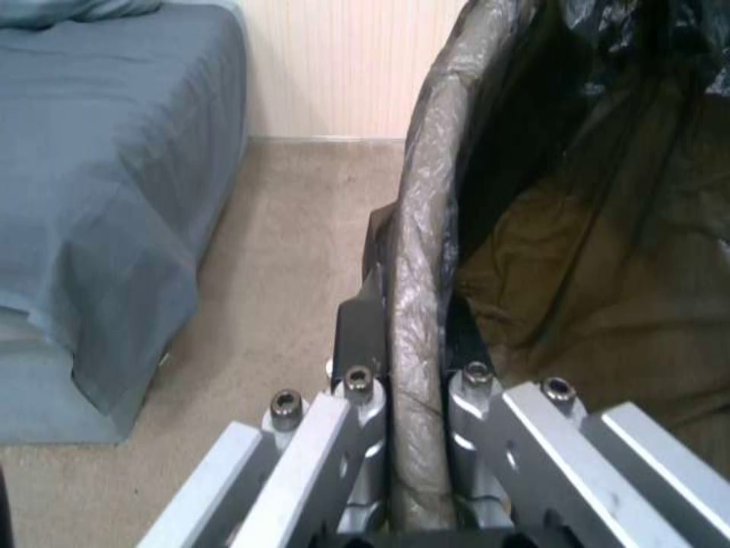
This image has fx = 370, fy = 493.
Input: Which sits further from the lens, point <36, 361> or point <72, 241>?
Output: Point <36, 361>
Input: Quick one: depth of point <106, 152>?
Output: 402 millimeters
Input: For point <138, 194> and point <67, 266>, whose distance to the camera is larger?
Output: Point <138, 194>
